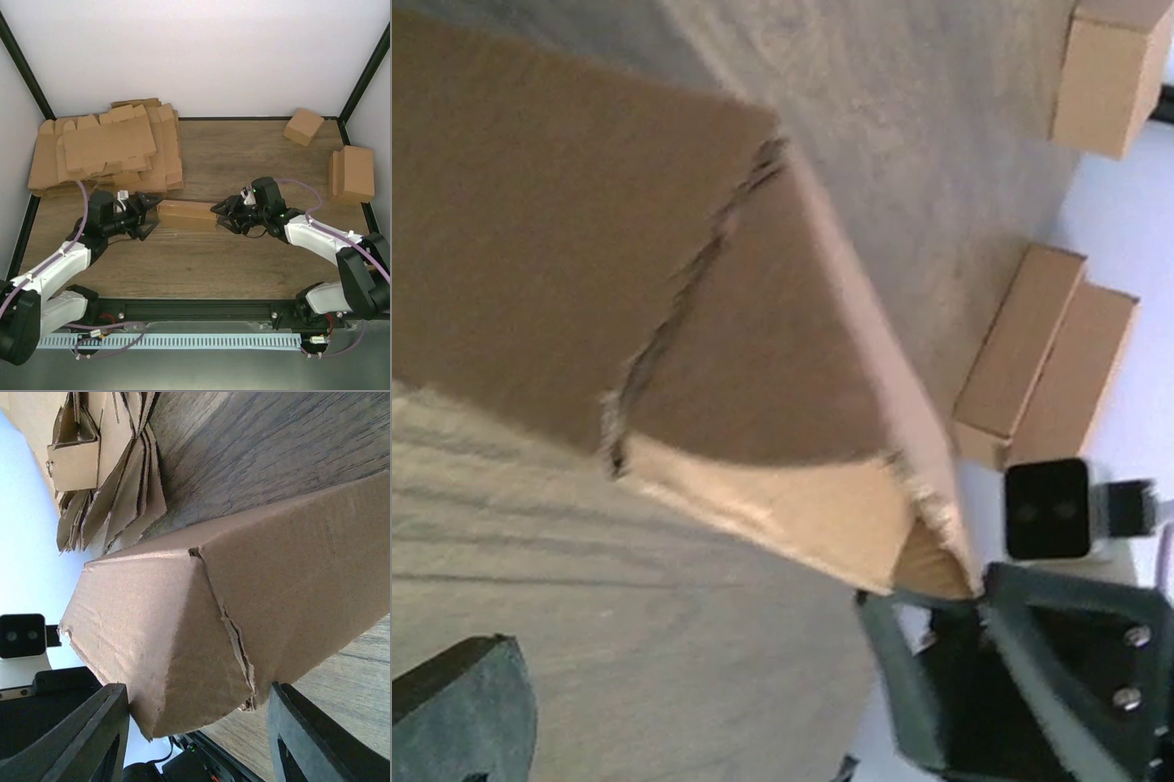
Input: From the jaws, how far left or right is the box at pixel (x=564, y=269)?
A: 4cm to the right
B: 4cm to the left
Output: B: 4cm to the left
Input: From the end effector's own viewpoint, up or down to point at the box at pixel (x=564, y=269)?
A: down
B: up
Output: B: up
